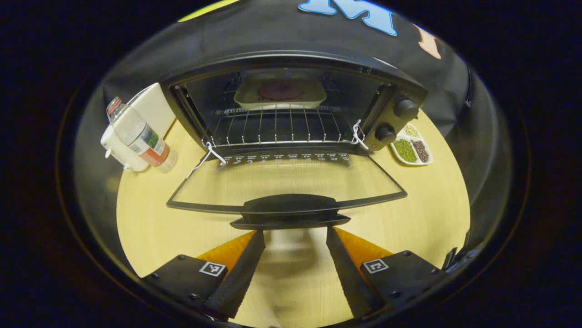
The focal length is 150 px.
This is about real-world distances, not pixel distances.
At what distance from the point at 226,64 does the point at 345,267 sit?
220 mm

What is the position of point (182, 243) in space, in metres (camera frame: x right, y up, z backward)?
(-0.198, -0.162, -0.172)

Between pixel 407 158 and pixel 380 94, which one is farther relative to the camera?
pixel 407 158

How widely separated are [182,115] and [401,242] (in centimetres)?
42.9

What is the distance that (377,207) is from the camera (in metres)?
0.218

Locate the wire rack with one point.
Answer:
[277,130]

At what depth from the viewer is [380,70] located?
0.336 feet

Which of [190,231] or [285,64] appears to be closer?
[285,64]

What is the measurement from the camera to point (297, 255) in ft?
0.590

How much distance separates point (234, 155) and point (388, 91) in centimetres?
27.0

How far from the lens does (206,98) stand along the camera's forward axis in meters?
0.177

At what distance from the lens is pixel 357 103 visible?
200 millimetres

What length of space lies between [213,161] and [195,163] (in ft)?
0.154

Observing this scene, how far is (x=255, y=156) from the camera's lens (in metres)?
0.259

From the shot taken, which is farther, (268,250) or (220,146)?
(220,146)

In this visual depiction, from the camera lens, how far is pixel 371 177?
25.1cm

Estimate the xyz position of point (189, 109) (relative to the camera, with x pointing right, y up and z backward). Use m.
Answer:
(-0.133, 0.084, -0.143)

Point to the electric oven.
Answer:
[291,98]

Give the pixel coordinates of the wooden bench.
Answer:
(150, 228)

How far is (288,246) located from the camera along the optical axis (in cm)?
18.7

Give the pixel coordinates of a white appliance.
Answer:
(124,152)

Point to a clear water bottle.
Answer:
(141,136)
